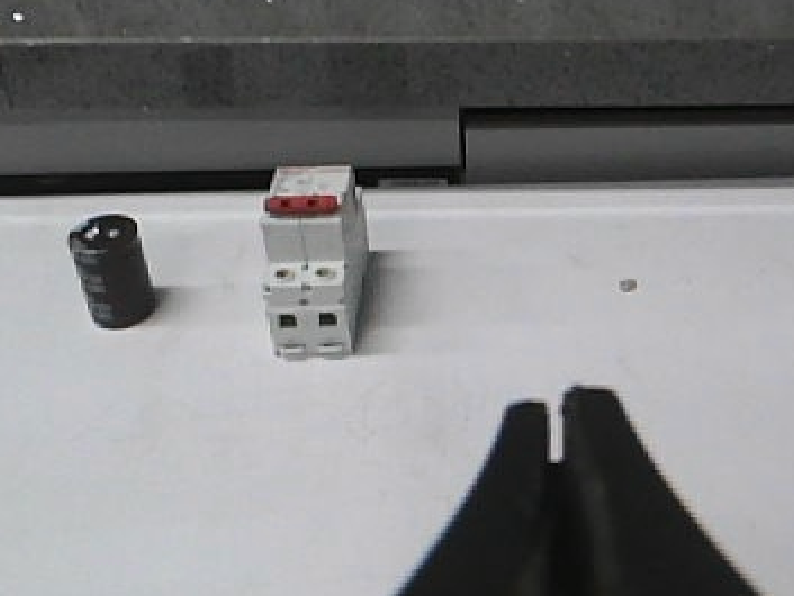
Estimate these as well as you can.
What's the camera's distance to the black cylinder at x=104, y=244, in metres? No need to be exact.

Roughly 0.50 metres.

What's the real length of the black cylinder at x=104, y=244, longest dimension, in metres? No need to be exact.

Around 0.05 metres, longest side.

